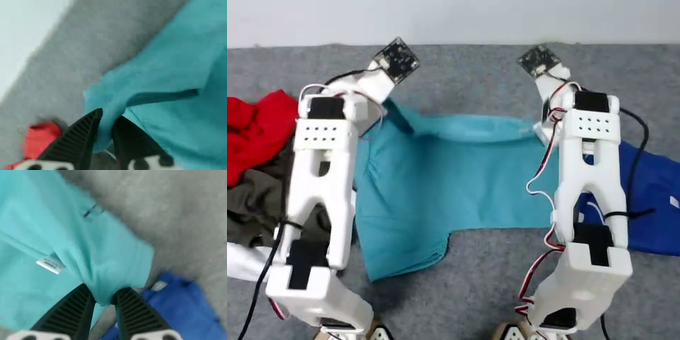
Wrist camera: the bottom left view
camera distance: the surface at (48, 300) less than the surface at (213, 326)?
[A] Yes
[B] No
A
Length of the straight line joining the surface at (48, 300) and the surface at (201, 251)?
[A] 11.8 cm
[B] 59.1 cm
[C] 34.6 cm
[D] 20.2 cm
D
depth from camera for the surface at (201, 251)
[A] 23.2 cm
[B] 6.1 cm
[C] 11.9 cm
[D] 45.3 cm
A
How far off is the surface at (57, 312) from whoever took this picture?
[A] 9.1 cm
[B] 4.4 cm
A
